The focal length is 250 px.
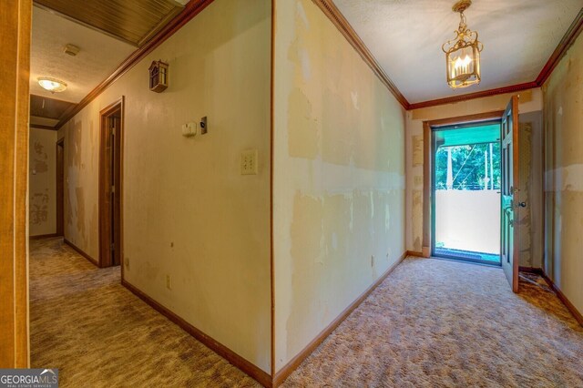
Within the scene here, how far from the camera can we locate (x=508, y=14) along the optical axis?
2.04 meters

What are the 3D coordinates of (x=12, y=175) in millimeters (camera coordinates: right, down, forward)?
(-477, -32, 430)

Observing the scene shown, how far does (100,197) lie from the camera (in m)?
3.43

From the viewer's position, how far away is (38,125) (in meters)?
5.54

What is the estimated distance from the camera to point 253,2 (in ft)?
4.85

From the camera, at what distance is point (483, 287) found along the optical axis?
2.86 metres

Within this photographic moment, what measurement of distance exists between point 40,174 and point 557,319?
8.76m

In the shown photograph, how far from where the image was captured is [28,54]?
0.47m

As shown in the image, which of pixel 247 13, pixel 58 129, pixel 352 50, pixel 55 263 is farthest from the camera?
pixel 58 129

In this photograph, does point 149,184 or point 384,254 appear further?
point 384,254

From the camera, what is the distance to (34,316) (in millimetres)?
2203

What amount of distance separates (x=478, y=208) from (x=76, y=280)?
21.5 feet

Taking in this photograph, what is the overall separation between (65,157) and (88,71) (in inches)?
110

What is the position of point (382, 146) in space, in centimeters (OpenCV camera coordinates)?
(111, -58, 308)

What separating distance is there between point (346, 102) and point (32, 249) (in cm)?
616

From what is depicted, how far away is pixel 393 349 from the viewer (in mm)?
1753

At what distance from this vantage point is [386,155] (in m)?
3.22

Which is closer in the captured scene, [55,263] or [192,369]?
[192,369]

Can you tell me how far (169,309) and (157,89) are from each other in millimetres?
1926

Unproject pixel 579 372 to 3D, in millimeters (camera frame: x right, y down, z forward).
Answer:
(1771, 1094, 1547)

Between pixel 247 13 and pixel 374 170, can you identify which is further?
pixel 374 170

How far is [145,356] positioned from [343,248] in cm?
163

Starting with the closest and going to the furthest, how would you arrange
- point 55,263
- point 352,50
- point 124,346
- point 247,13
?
point 247,13 < point 124,346 < point 352,50 < point 55,263
